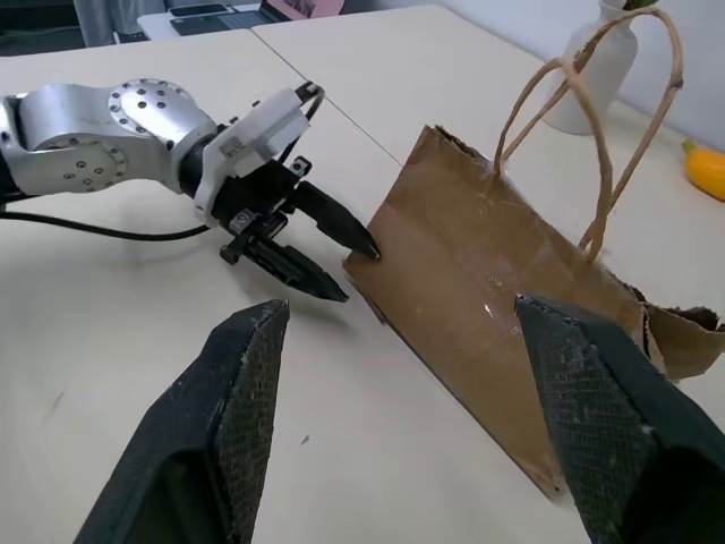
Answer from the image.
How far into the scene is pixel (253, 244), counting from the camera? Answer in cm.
Roughly 29.1 cm
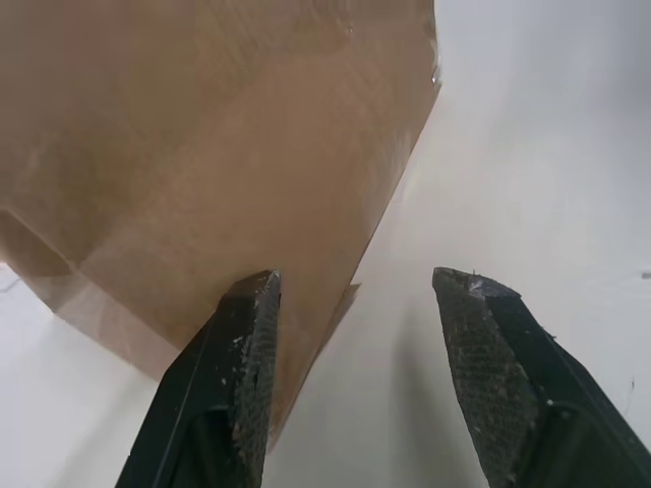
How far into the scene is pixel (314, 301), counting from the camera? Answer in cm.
Roughly 12.9 cm
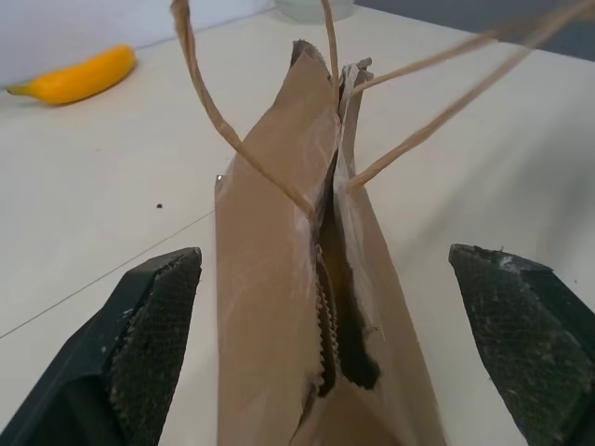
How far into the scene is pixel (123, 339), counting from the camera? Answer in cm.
Roughly 6.2 cm
